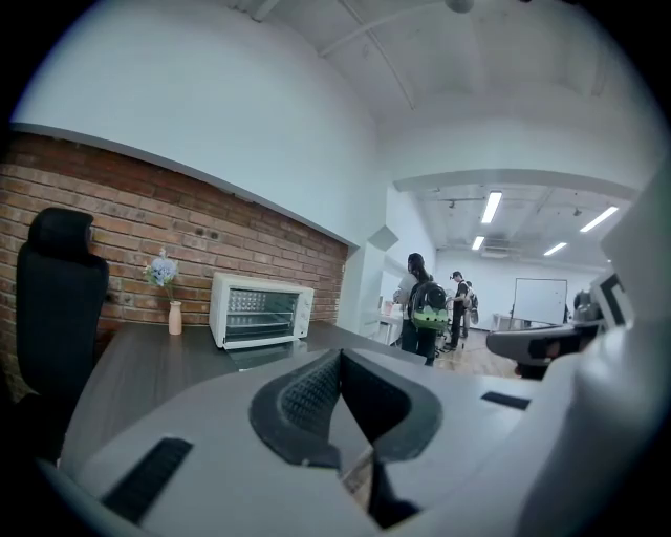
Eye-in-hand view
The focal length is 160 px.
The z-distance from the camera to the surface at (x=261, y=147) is 63.1 cm.
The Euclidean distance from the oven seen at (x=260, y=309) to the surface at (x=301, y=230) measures 57.9 cm.
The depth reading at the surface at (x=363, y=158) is 132.5 cm.
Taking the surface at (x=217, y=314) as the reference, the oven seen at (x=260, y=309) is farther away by 34.7 cm.
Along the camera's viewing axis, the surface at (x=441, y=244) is 484.5 cm out.
